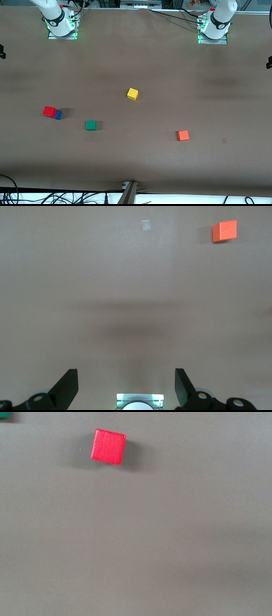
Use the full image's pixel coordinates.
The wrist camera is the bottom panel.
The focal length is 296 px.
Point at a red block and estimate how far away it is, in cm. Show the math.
Pixel: (109, 448)
Edges: (92, 443), (124, 450)
Size in the image = √((124 − 92)² + (450 − 443)²) = 33 px
Real size ≈ 5.6 cm
Distance = focal length × real size / size in the image = 296 × 5.6 / 33 = 50.2 cm
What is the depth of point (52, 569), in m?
0.643
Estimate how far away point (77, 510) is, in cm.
60.7
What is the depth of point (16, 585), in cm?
65.3
